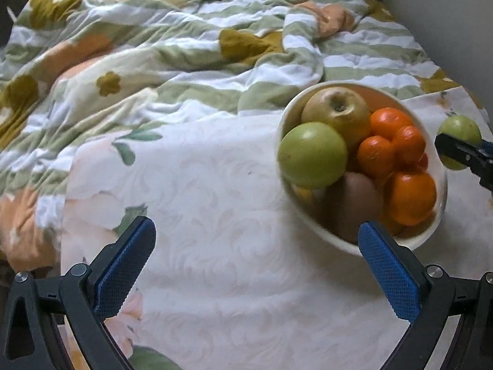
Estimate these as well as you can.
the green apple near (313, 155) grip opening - 2.1 inches.
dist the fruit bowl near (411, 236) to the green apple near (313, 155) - 5.3 inches.
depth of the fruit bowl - 7.4 inches.
